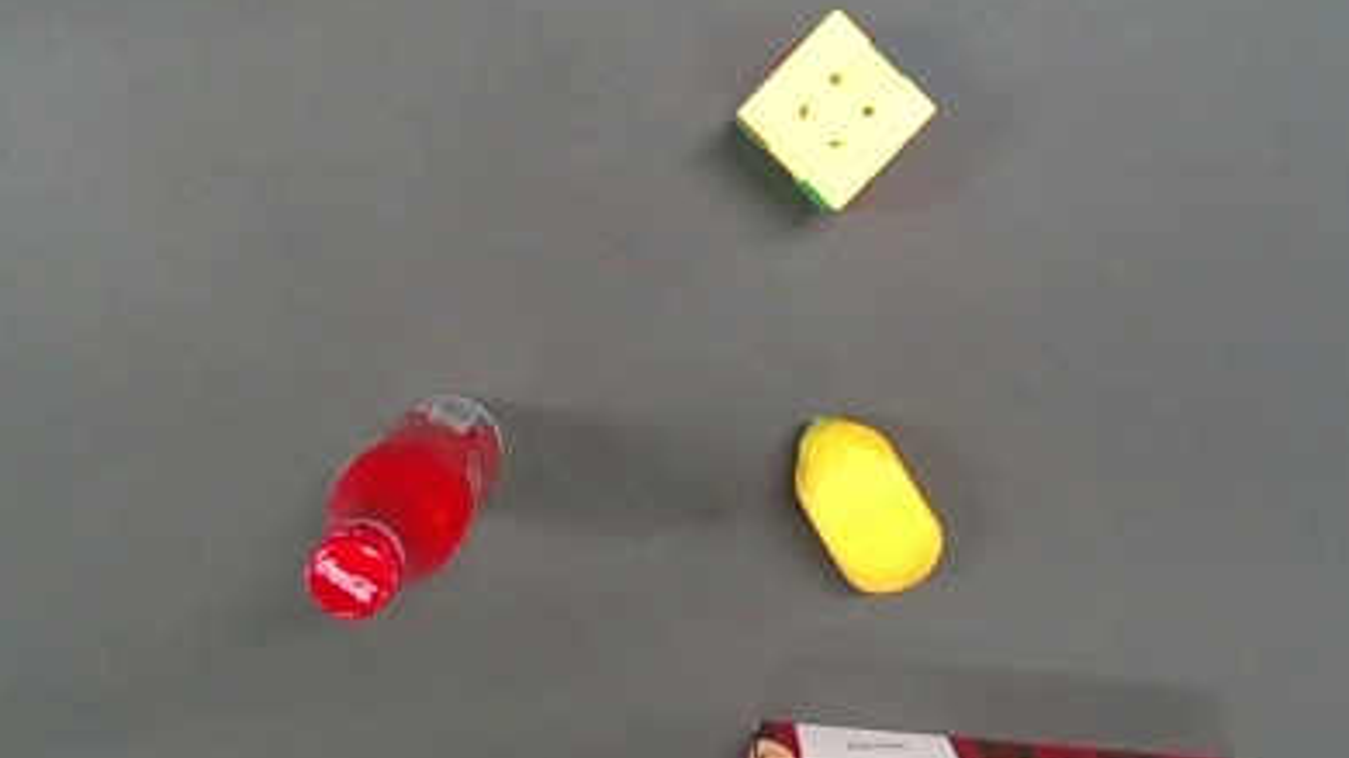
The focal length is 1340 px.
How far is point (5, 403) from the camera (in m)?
0.598
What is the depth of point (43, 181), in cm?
57.8
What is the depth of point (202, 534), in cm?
61.2
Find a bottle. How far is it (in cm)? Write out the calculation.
Position in the image: (402, 496)
Edges: (352, 460), (448, 555)
Size in the image = √((448 − 352)² + (555 − 460)²) = 135 px
Real size ≈ 5.1 cm
Depth = focal length × real size ÷ size in the image = 1340 × 5.1 ÷ 135 = 50.6 cm
